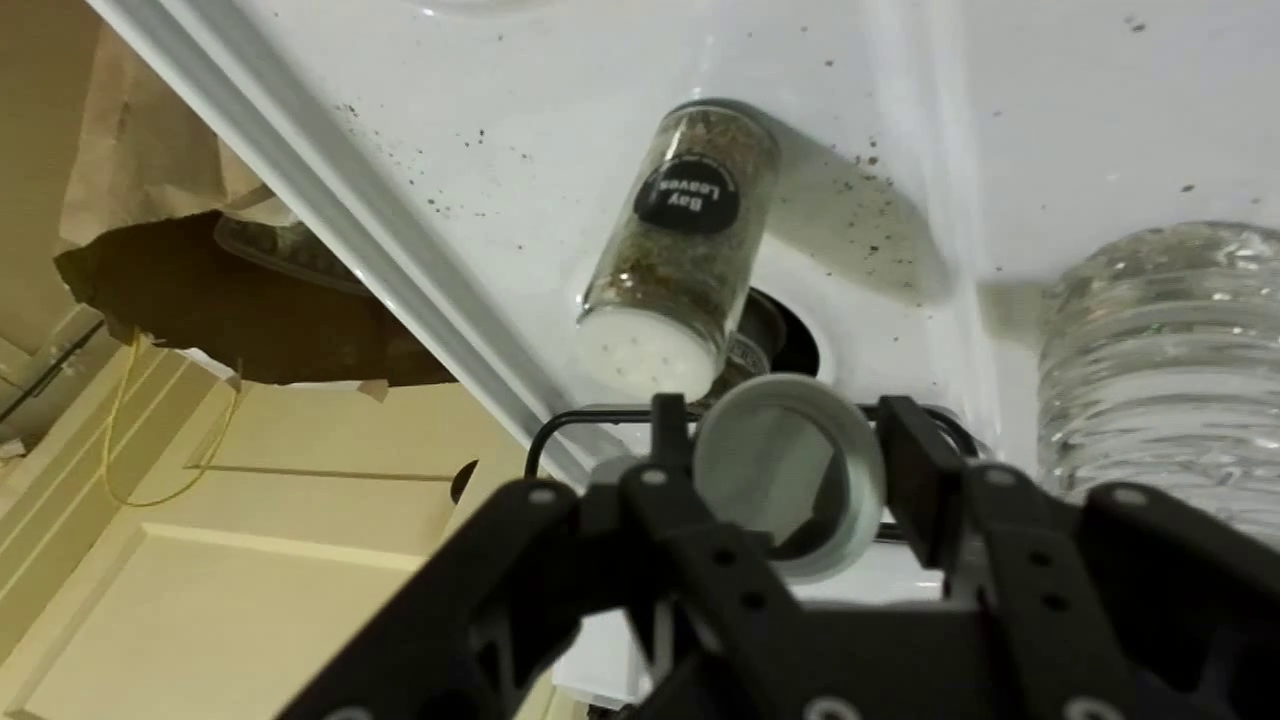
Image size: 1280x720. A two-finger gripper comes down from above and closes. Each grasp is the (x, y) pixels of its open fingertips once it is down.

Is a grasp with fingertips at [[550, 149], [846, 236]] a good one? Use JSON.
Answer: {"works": false, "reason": "slips"}

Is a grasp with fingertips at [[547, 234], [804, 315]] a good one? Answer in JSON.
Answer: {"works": true}

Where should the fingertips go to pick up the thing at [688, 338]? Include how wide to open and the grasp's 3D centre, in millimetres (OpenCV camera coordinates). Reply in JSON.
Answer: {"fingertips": [[567, 236], [781, 312]], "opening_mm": 63, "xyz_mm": [8, -24, 204]}

